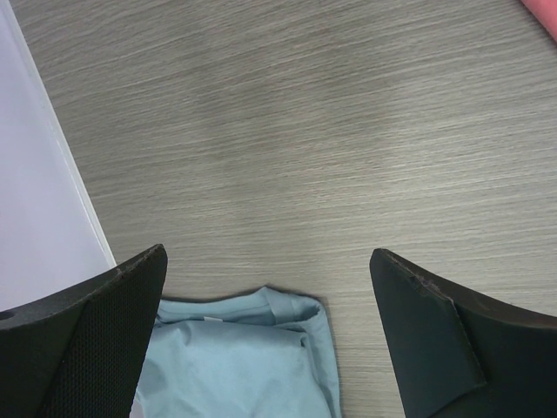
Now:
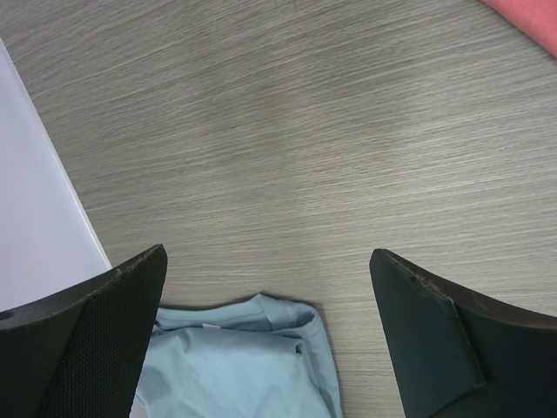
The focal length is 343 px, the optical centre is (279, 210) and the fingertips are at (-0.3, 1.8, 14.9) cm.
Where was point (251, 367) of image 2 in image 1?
[253, 361]
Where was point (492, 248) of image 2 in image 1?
[497, 245]
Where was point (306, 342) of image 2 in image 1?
[310, 336]
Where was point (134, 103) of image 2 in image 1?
[150, 90]
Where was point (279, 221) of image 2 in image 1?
[290, 213]
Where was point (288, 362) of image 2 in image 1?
[291, 356]
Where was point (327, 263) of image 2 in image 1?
[335, 257]
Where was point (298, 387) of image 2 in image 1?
[299, 381]
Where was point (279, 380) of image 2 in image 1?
[281, 374]
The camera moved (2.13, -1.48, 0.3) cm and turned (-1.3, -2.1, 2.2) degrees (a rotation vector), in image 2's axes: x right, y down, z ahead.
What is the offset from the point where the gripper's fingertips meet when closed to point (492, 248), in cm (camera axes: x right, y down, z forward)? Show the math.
In image 1: (497, 245)
Lens distortion: small
Corrected for the turn = (497, 245) rotated by (1.3, 2.1, -2.2) degrees = (516, 229)
Disparity in x = 516 − 492 = 24 px
Pixels from centre = 516 − 279 = 237 px
Depth = (focal length × move right − pixels from centre × move ahead) / disparity = (343 × 2.13 − 237 × 0.3) / 24 = (730.59 − 71.1) / 24 = 659.49 / 24 = 27.5 cm
Right of the camera ≈ 17.3 cm
Down from the camera ≈ 3.1 cm
Offset = (right, down, depth) − fingertips = (17.3, 3.1, 27.5) − (-0.3, 1.8, 14.9) = (17.6, 1.3, 12.6) cm
Between the fingers? no
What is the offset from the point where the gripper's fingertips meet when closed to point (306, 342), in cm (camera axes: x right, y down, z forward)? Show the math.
In image 1: (310, 336)
Lens distortion: small
Corrected for the turn = (310, 336) rotated by (1.3, 2.1, -2.2) degrees = (327, 326)
Disparity in x = 327 − 306 = 21 px
Pixels from centre = 327 − 279 = 48 px
Depth = (focal length × move right − pixels from centre × move ahead) / disparity = (343 × 2.13 − 48 × 0.3) / 21 = (730.59 − 14.4) / 21 = 716.19 / 21 = 34.1 cm
Right of the camera = (x − centre x) × depth / focal length = (306 − 279) × 34.1 / 343 = 2.7 cm
Down from the camera = (y − centre y) × depth / focal length = (342 − 210) × 34.1 / 343 = 13.1 cm
Offset = (right, down, depth) − fingertips = (2.7, 13.1, 34.1) − (-0.3, 1.8, 14.9) = (3.0, 11.3, 19.2) cm
Between the fingers? no
